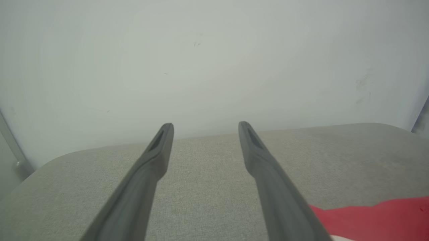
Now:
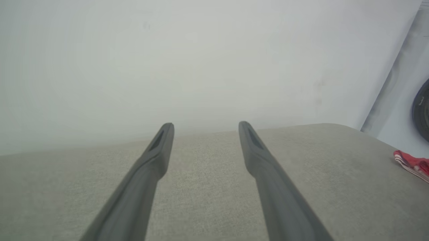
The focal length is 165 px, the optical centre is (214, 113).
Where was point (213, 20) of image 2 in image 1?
[252, 33]
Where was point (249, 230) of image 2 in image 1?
hidden
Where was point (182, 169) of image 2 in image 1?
[233, 157]
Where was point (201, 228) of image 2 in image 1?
[254, 197]
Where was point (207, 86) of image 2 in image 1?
[247, 90]
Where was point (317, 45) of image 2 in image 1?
[355, 45]
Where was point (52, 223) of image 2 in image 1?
hidden
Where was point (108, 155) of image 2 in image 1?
[175, 146]
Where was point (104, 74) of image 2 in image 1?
[165, 84]
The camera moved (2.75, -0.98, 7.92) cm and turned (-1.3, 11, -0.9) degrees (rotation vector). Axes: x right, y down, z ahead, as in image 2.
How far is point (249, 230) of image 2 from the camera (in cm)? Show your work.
Same point in image 1: hidden, so can't triangulate
Depth ≈ 20.3 cm
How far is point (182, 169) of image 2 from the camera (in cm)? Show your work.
Same point in image 1: (233, 157)
Lens distortion: small
With the camera's turn undone = (233, 157) rotated by (1.3, -11, 0.9) degrees = (201, 153)
Shift in x = 201 − 182 = 19 px
Pixels from centre = 201 − 214 = -13 px
Depth = (focal length × move right − pixels from centre × move ahead) ÷ shift = (165 × 2.75 − (-13) × 7.92) ÷ 19 = (453.75 − (-102.96)) ÷ 19 = 556.71 ÷ 19 = 29.3 cm
